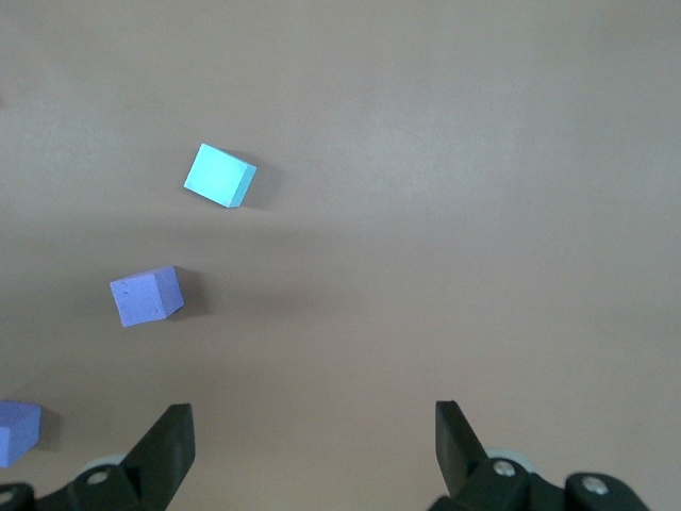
Question: Tell me which of point 204,120 and point 275,489 sits nearer to the lens. Tell me briefly.
Answer: Point 204,120 is closer.

Question: Tell me the distance between the camera and point 484,400. Roughly is fine. Tell me briefly.
Answer: It's 24 in away.

Question: Distance of point 412,487 relative to point 621,451? Roughly is fine. Tell me briefly.
Answer: I get 13 in.

Question: Can you tell how far point 412,171 is from the camera? Roughly is fine. Tell me briefly.
Answer: Its depth is about 22 in.

Question: I want to know how far point 275,489 is from point 412,171. Roughly is fine. Tell me briefly.
Answer: Estimated: 21 in.

